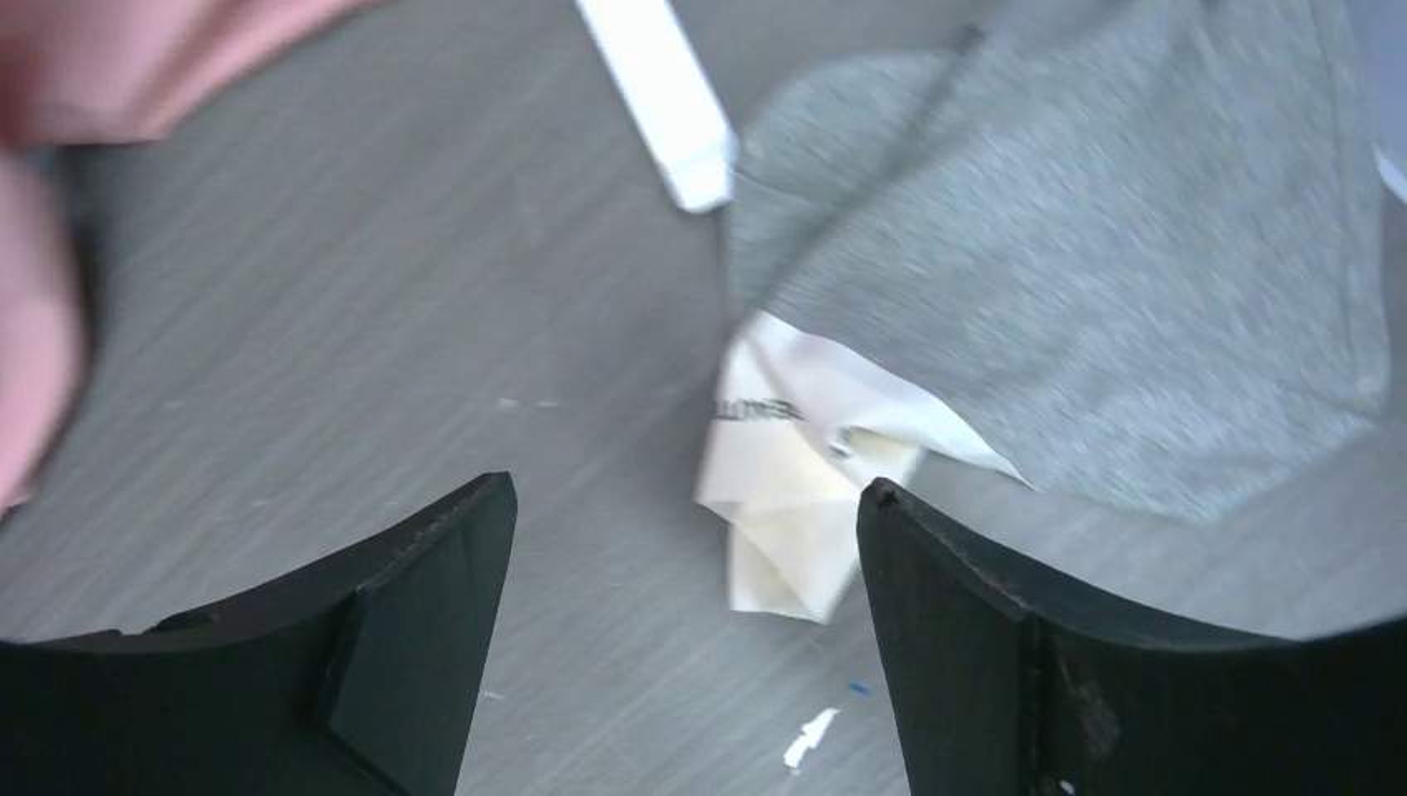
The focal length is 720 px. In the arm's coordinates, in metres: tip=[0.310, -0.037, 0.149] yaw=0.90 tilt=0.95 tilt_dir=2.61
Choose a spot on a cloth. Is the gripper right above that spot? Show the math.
Cloth: at (1052, 214)
Where the gripper would land: (753, 475)
Gap right in the image: about 0.112 m
Gap up in the image: about 0.097 m
Image right, in the arm's axes = (cos(yaw), sin(yaw)) = (cos(0.90), sin(0.90)) = (0.622, 0.783)
Image up, in the arm's axes = (-sin(yaw), cos(yaw)) = (-0.783, 0.622)
Move = gap right * image right + gap up * image up = 0.112 * (0.622, 0.783) + 0.097 * (-0.783, 0.622) = (-0.006, 0.148) m
Goal = tip + move = (0.310, -0.037) + (-0.006, 0.148) = (0.304, 0.111) m
Length of the move = sqrt((-0.006)^2 + 0.148^2) = 0.148 m
Lined up (within 0.02 m)? 0.148 >= 0.02, so no
